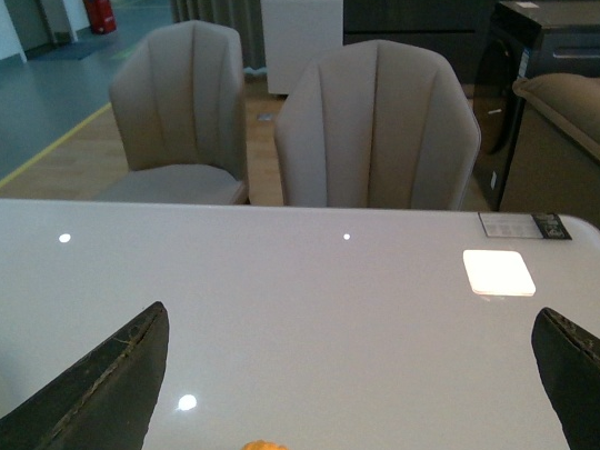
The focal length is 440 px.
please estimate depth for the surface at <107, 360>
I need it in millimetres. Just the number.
79

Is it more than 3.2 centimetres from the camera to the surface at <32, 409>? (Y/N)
Y

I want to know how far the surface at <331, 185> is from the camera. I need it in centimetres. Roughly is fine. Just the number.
106

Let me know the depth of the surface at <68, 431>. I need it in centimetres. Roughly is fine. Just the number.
7

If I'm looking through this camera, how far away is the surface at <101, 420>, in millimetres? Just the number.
75

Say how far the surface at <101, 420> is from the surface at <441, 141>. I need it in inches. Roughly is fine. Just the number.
39

